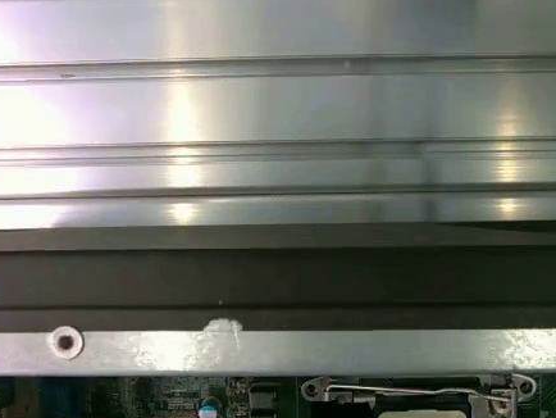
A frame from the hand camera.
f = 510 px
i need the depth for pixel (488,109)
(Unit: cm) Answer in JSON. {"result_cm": 24.3}
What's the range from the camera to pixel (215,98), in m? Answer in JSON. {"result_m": 0.252}
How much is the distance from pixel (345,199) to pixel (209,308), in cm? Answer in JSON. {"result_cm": 18.2}
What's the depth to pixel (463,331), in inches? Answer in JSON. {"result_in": 2.8}
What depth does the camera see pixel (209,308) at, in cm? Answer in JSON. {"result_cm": 7.5}
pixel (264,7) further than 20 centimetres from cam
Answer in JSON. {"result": true}
